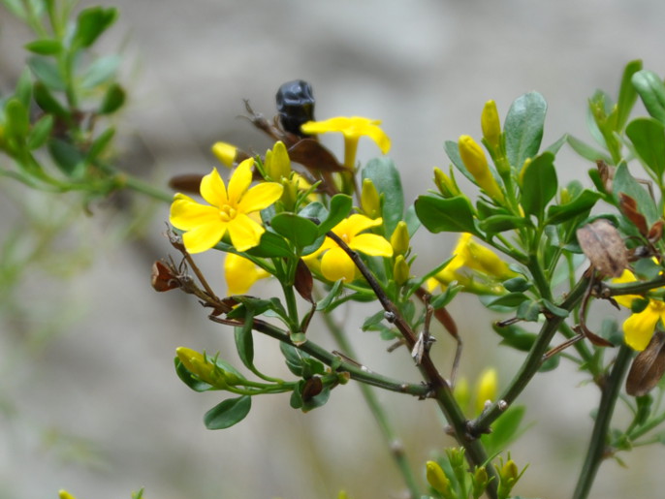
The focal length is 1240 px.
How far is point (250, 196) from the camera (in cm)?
16.0
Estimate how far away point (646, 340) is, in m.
0.173
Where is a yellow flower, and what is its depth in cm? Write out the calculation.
Location: (224, 210)
Edge pixels: (181, 230), (279, 184)
Apparent size = sqrt((279 - 181)^2 + (230 - 184)^2) = 108 px
Actual size: about 1.4 cm
Depth = focal length * actual size / apparent size = 1240 * 1.4 / 108 = 16.1 cm
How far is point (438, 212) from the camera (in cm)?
16.1
